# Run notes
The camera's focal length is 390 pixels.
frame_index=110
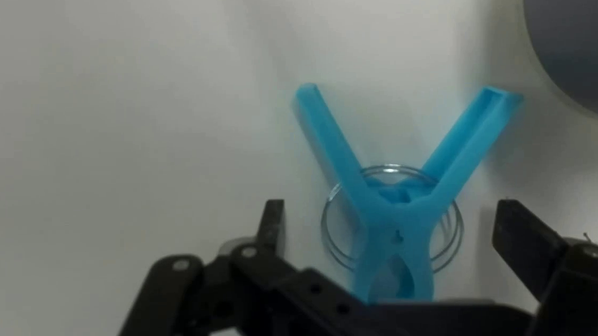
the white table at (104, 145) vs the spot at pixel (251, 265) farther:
the white table at (104, 145)
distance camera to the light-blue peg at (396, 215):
15.4 centimeters
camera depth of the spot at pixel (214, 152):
17.1 centimeters
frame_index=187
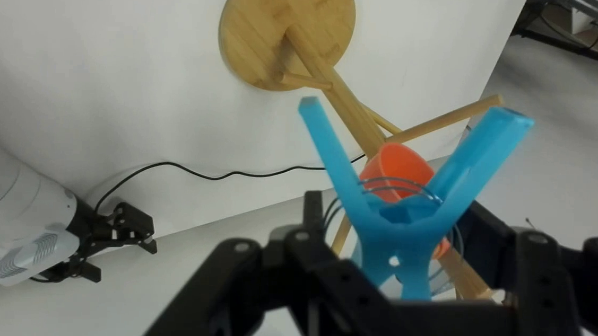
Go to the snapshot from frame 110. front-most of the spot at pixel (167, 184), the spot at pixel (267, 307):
the spot at pixel (267, 307)
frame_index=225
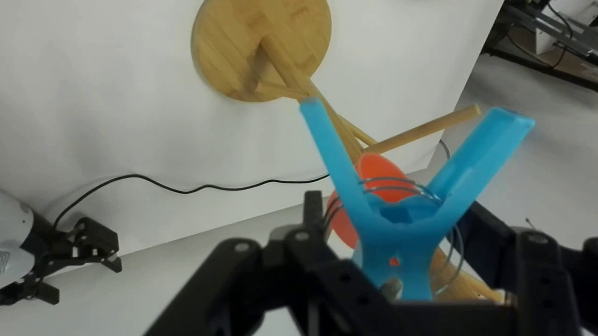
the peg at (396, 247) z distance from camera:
14.2 centimeters
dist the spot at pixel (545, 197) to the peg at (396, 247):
88.7 centimeters
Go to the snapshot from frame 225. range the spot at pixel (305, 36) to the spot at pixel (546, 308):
41.1 centimeters
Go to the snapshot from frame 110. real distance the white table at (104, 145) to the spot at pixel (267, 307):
11.6 centimeters
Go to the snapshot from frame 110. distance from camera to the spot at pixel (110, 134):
17.1 centimeters
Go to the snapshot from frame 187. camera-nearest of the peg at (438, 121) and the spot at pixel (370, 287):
the spot at pixel (370, 287)
